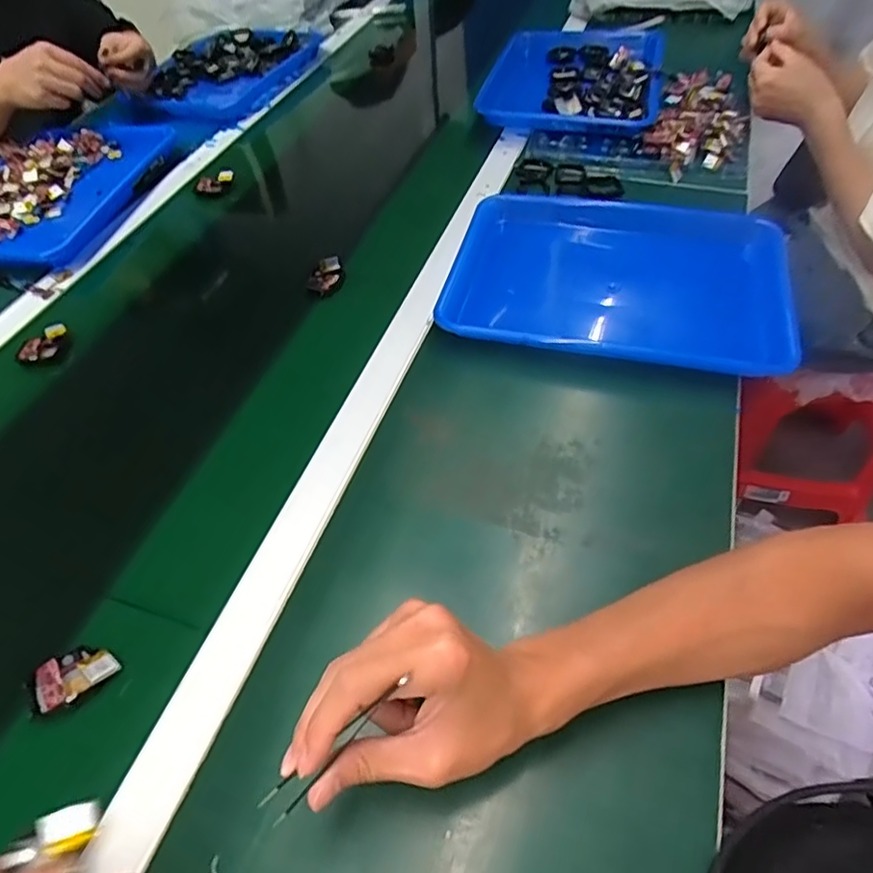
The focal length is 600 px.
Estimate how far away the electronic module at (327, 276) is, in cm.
68.0
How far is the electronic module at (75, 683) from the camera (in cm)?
40.9
